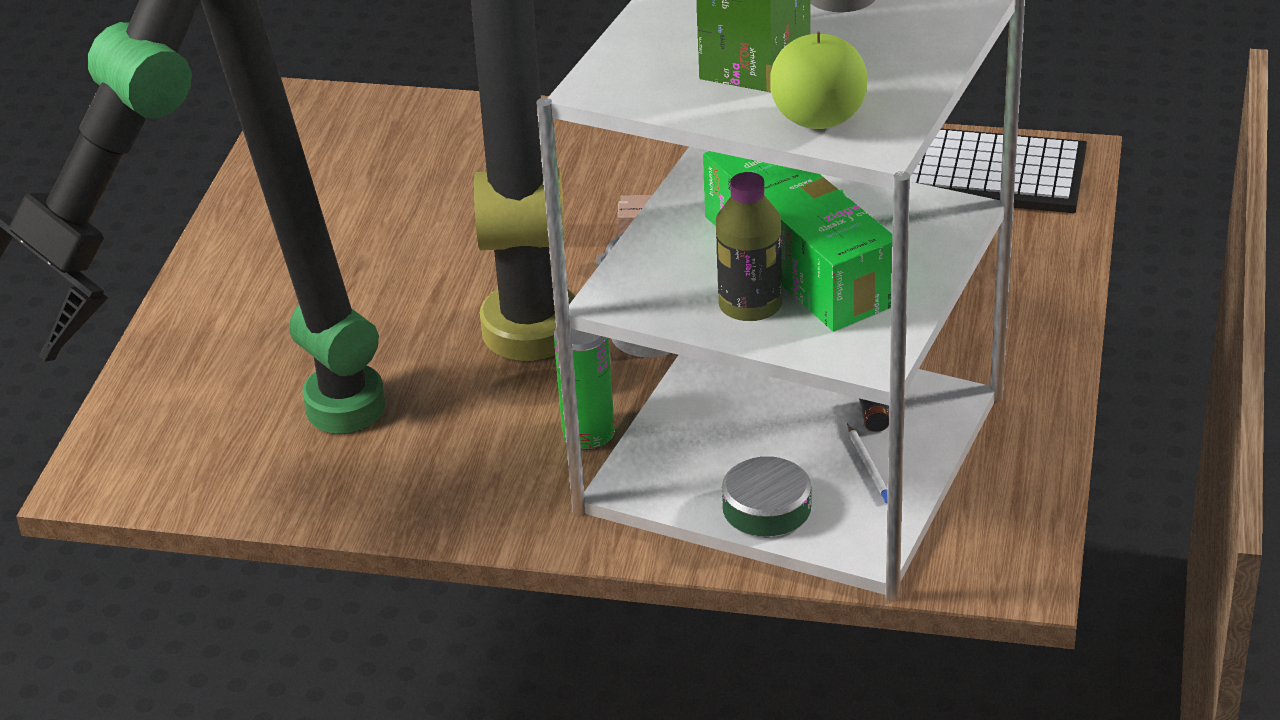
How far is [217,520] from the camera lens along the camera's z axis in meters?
2.43

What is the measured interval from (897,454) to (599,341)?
0.36m

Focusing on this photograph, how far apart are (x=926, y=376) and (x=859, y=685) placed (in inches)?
28.28

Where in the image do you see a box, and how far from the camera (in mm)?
(816, 239), 2207 mm

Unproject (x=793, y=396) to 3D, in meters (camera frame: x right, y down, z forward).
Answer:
(0.156, 0.037, 2.513)

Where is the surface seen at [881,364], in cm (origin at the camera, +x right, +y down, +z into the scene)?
(21.3, 0.4, 218.3)

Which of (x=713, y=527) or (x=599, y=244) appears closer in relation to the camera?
(x=713, y=527)

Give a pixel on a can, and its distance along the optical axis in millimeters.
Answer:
(766,496), 2344 millimeters

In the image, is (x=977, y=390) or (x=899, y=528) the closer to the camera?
(x=899, y=528)

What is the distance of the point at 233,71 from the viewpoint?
2240 mm

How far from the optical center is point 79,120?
13.963ft

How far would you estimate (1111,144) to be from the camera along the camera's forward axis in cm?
286.7

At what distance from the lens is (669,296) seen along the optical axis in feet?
7.46

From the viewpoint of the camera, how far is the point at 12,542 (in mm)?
3416

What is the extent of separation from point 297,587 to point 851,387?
53.07 inches

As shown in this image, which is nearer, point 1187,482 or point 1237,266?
point 1237,266

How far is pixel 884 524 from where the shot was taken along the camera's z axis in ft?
7.73

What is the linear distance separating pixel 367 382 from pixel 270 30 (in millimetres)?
2062

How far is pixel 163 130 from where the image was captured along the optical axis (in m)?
4.22
